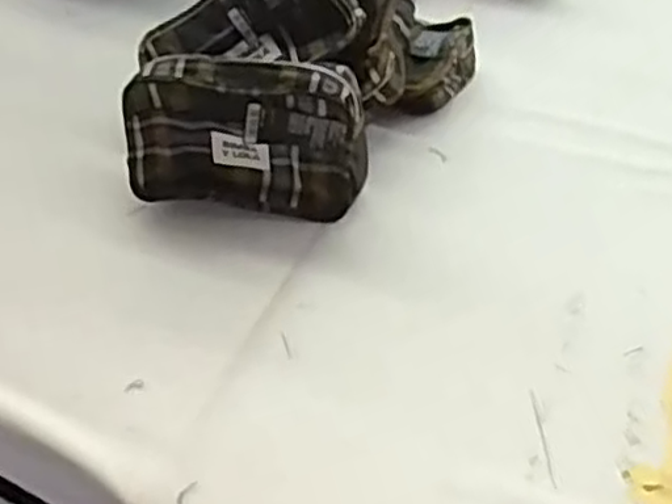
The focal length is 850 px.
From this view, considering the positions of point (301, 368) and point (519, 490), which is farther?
point (301, 368)

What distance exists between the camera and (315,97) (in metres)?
0.681

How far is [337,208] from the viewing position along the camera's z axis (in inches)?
29.63

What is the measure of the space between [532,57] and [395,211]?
37.5cm

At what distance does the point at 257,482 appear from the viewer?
569mm

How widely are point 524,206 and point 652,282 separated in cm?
12.5

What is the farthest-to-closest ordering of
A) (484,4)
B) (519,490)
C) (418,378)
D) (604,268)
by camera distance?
(484,4)
(604,268)
(418,378)
(519,490)

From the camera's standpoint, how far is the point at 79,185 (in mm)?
811

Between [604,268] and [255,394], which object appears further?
[604,268]

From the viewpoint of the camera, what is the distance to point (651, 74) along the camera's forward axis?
104.3cm

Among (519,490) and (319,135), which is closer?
(519,490)

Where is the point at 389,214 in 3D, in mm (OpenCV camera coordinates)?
(46, -32, 743)

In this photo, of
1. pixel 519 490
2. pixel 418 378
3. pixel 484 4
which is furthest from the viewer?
pixel 484 4

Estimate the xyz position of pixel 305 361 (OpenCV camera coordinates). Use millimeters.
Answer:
(-23, 82, 641)

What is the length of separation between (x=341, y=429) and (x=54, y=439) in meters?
0.197

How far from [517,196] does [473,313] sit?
141 mm

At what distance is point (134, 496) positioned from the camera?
1.811 ft

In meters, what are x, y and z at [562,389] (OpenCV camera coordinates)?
(0.164, 0.100, 0.628)

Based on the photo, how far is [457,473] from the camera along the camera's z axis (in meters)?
0.578

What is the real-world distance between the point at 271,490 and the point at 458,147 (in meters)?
0.402

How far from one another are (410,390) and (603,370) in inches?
5.78

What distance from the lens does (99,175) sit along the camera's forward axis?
0.790 metres

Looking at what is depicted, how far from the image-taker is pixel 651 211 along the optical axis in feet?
2.467
